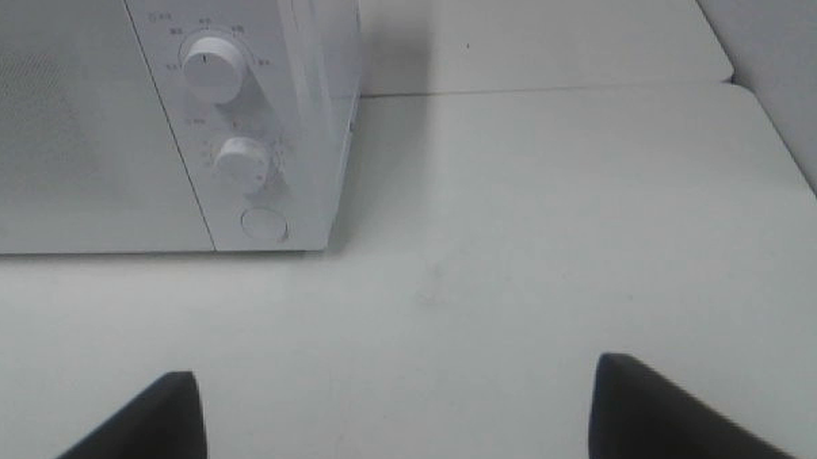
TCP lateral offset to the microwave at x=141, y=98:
Left 15 cm.
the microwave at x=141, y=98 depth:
46 cm.
